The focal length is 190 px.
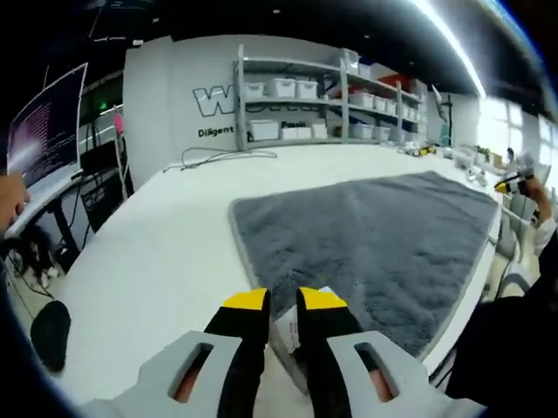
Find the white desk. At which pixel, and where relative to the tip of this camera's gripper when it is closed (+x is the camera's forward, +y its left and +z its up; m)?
(166, 261), offset (0.062, 0.139, -0.013)

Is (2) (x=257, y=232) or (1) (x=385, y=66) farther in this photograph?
(1) (x=385, y=66)

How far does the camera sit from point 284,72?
89.56 inches

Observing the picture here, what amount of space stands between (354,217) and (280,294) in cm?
17.1

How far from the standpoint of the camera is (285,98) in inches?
78.12

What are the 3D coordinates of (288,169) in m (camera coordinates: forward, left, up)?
(0.573, -0.017, 0.125)

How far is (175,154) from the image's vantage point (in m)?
2.256

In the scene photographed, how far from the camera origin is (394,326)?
101 mm

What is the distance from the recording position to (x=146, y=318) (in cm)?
11.0

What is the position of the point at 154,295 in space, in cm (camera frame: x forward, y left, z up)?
(13.7, 12.7, -8.6)

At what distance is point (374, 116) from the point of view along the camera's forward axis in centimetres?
324.9

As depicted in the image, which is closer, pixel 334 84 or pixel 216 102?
pixel 216 102

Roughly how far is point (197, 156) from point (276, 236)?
263.5cm

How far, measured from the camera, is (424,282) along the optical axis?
132mm

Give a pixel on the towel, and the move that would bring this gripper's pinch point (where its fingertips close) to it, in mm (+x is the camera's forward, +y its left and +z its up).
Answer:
(375,235), offset (90, -121, 17)

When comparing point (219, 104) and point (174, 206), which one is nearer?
point (174, 206)

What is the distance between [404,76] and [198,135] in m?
5.049

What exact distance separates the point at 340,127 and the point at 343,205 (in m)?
3.176

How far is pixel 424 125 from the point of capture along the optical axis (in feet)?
11.000
